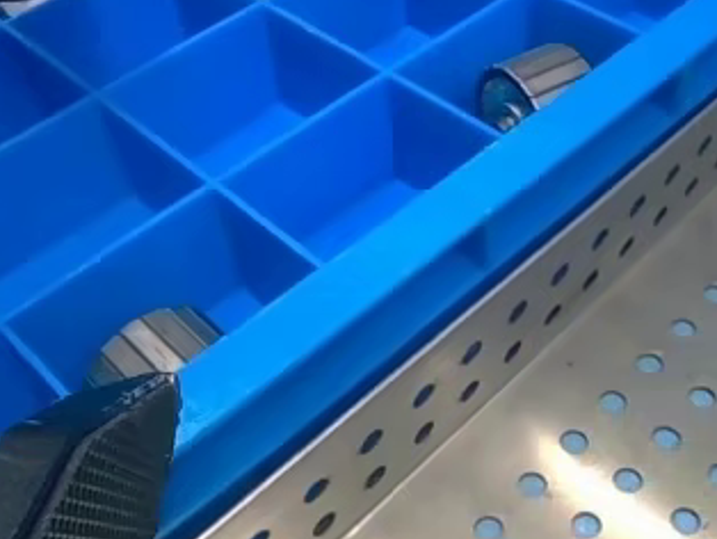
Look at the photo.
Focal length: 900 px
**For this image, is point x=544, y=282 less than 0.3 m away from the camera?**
Yes

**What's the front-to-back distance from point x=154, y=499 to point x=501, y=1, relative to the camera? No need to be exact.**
0.17 m

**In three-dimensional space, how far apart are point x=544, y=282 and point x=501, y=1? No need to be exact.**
0.10 m

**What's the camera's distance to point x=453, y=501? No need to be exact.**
0.20 m

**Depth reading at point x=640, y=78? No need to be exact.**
0.21 m

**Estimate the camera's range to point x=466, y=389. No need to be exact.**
0.21 m

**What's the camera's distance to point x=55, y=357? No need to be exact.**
0.21 m

